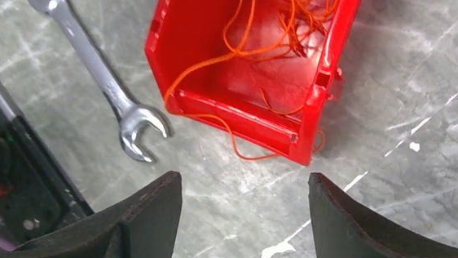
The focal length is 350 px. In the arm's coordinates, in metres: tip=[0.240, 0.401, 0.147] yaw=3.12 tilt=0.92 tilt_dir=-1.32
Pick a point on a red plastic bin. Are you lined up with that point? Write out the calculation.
Red plastic bin: at (299, 81)
Spot straight below the gripper: (296, 163)
Offset right in the image ≈ -0.005 m
Offset up in the image ≈ 0.061 m
Image right, in the arm's axes = (cos(yaw), sin(yaw)) = (cos(3.12), sin(3.12)) = (-1.000, 0.022)
Image up, in the arm's axes = (-sin(yaw), cos(yaw)) = (-0.022, -1.000)
Move = offset right × image right + offset up × image up = -0.005 × (-1.000, 0.022) + 0.061 × (-0.022, -1.000) = (0.004, -0.061) m
Target = tip + move = (0.240, 0.401) + (0.004, -0.061) = (0.244, 0.340) m
Length of the move = √(0.004² + (-0.061)²) = 0.061 m
Lined up (within 0.02 m)? 0.061 ≥ 0.02, so no
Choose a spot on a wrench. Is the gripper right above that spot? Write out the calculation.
Wrench: at (136, 115)
Spot straight below the gripper: (296, 163)
Offset right in the image ≈ -0.152 m
Offset up in the image ≈ 0.037 m
Image right, in the arm's axes = (cos(yaw), sin(yaw)) = (cos(3.12), sin(3.12)) = (-1.000, 0.022)
Image up, in the arm's axes = (-sin(yaw), cos(yaw)) = (-0.022, -1.000)
Move = offset right × image right + offset up × image up = -0.152 × (-1.000, 0.022) + 0.037 × (-0.022, -1.000) = (0.151, -0.040) m
Target = tip + move = (0.240, 0.401) + (0.151, -0.040) = (0.391, 0.361) m
Length of the move = √(0.151² + (-0.040)²) = 0.156 m
Lined up (within 0.02 m)? 0.156 ≥ 0.02, so no
